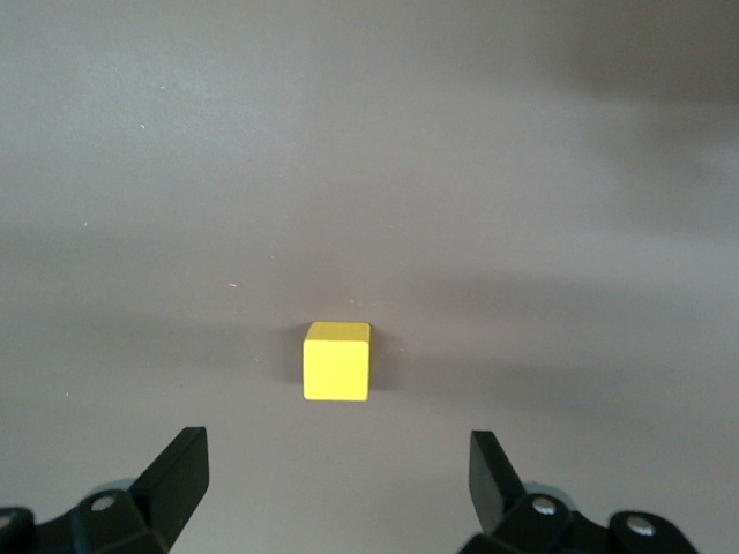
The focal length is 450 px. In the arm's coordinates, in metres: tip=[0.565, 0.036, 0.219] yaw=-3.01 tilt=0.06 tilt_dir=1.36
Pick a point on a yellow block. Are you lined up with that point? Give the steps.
Yellow block: at (335, 345)
Where the gripper would land: (362, 303)
Offset right in the picture ≈ -0.019 m
Offset up in the picture ≈ -0.021 m
Picture right, in the arm's axes = (cos(yaw), sin(yaw)) = (cos(-3.01), sin(-3.01)) = (-0.991, -0.131)
Picture up, in the arm's axes = (-sin(yaw), cos(yaw)) = (0.131, -0.991)
Move = offset right * picture right + offset up * picture up = -0.019 * (-0.991, -0.131) + (-0.021) * (0.131, -0.991) = (0.016, 0.023) m
New position = tip + move = (0.565, 0.036) + (0.016, 0.023) = (0.581, 0.059) m
Distance to move = sqrt(0.016^2 + 0.023^2) = 0.028 m
Lined up (within 0.02 m)? 0.028 >= 0.02, so no
